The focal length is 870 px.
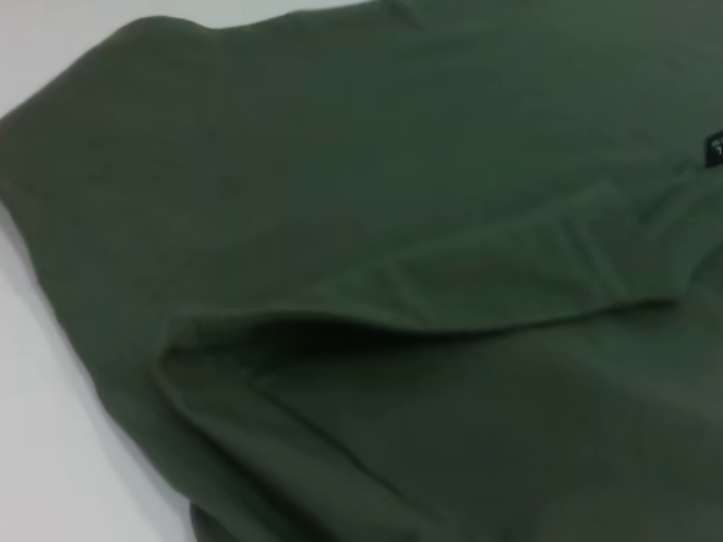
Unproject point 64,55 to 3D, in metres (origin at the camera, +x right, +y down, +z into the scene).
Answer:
(-0.152, -0.110, 0.458)

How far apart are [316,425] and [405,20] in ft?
0.991

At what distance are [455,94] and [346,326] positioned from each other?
0.631ft

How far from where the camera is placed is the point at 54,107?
416 millimetres

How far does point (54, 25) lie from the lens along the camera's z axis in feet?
1.586

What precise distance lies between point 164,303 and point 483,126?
0.193 m

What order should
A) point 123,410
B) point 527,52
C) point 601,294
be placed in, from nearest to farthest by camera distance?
1. point 123,410
2. point 601,294
3. point 527,52

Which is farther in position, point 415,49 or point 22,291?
point 415,49

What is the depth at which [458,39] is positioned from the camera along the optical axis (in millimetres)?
504

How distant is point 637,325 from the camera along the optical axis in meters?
0.333

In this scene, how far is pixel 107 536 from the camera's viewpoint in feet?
0.838

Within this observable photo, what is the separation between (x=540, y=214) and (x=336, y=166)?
0.313ft

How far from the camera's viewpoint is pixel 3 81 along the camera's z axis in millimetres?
434

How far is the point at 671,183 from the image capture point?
16.00 inches

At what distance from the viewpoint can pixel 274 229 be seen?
366 millimetres

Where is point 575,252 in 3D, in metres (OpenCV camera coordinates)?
(0.088, -0.007, 0.361)

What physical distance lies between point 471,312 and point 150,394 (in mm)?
120

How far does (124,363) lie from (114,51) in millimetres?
220

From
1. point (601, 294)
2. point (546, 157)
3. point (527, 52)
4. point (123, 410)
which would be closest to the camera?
point (123, 410)

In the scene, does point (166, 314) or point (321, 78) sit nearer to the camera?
point (166, 314)

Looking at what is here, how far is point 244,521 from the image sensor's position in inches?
10.12

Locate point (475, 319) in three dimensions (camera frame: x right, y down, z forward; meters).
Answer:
(0.043, 0.018, 0.327)

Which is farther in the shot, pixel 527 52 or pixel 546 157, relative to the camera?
pixel 527 52
